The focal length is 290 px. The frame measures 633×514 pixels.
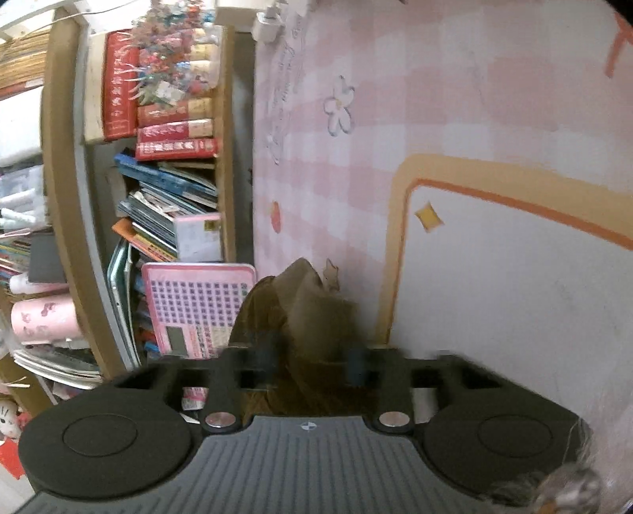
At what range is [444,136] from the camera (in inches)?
4.33

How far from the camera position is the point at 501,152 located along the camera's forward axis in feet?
0.284

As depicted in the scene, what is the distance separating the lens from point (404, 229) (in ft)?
0.481

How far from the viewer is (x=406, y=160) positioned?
136 mm

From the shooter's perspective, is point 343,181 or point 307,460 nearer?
point 307,460

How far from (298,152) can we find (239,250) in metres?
0.282

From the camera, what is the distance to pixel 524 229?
0.273ft

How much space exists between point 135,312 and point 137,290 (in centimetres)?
5.2

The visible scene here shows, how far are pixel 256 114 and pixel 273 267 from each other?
20.8 centimetres

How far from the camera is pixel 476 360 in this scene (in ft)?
0.359

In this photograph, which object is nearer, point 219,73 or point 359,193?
point 359,193

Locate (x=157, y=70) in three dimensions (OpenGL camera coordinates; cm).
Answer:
(-22.4, 29.1, -33.4)

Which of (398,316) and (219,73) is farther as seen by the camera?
(219,73)

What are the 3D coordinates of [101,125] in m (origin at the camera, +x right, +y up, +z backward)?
(-0.335, 0.227, -0.357)

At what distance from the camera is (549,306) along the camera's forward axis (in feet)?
0.250

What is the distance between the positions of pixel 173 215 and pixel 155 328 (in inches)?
8.71

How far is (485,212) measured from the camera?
0.099 metres

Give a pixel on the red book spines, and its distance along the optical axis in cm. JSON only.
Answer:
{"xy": [174, 148], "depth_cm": 42.8}
